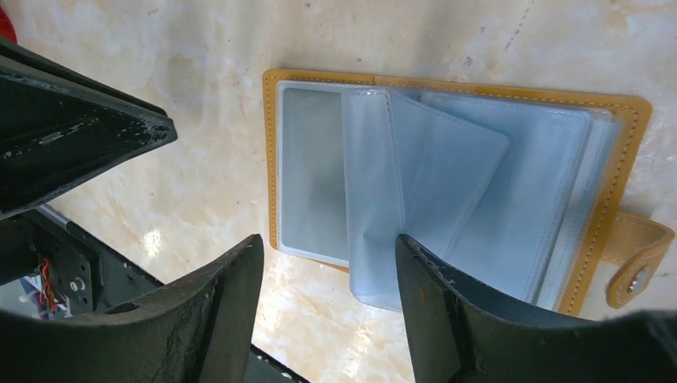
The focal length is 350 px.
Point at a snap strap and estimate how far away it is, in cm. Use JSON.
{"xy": [634, 259], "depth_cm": 12.6}
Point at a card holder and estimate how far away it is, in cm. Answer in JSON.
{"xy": [311, 175], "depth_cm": 17.5}
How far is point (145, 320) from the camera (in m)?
0.06
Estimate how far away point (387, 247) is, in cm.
15.6
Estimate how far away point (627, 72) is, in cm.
11.9
